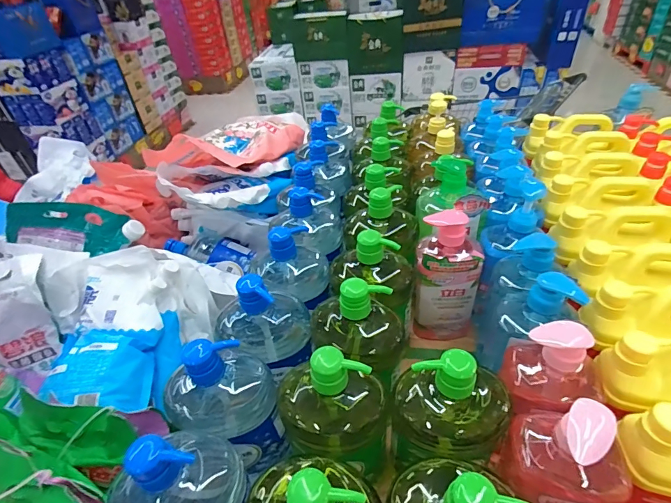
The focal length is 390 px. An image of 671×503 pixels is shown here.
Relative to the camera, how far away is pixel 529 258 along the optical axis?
50.0 cm

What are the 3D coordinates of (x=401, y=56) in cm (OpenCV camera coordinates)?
(33.0, -97.8, 196.1)

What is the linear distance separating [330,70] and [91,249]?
5.471ft

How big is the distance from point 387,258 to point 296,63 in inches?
72.20

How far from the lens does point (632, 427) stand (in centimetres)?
35.3

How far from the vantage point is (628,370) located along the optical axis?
386 millimetres

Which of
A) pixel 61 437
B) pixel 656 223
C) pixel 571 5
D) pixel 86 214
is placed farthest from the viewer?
pixel 571 5

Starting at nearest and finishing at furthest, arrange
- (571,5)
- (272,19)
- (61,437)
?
1. (61,437)
2. (571,5)
3. (272,19)

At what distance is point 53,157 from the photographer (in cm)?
123.6

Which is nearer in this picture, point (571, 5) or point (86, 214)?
point (86, 214)

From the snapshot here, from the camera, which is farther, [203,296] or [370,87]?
[370,87]

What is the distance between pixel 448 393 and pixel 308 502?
159 mm

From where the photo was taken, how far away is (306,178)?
69.4 centimetres

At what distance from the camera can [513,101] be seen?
194.0cm

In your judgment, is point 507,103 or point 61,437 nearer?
point 61,437

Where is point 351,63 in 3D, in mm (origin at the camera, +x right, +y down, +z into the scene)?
(84, -968, 2013)

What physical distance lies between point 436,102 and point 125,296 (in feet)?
2.299

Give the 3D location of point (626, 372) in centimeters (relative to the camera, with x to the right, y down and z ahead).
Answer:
(28.8, 12.0, 38.8)

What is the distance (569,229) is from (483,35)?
1689 millimetres

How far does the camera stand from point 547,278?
17.15 inches

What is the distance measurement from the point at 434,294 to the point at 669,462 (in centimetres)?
30.9

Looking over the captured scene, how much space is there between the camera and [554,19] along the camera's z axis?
1.804m

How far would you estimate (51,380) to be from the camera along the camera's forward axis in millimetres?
599
